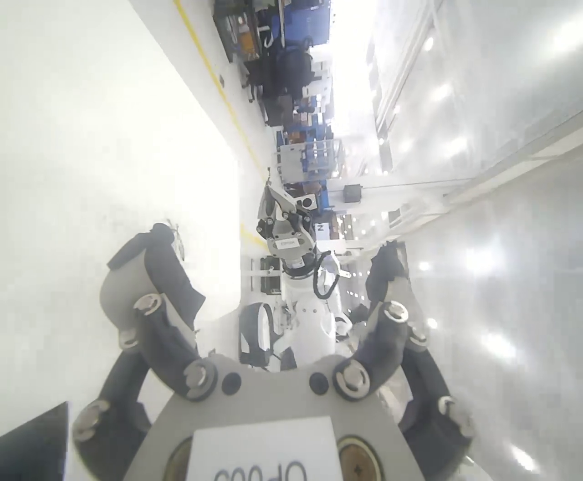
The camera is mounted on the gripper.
### Check whether the distance from the camera to the surface at <90, 124> is below 0.4 ft.
nope

### camera to the surface at <461, 38> distance pls
(Unit: feet) Just the number.
10.4

### Tell me the distance from the viewpoint to the surface at <170, 88>. (Unit: feet) Just the number.
1.4

### So how far is the surface at <453, 27> from the surface at <233, 201> in feet? Just the number.
16.7

### Camera distance of the surface at <422, 209> in feet? Just the number.
14.1

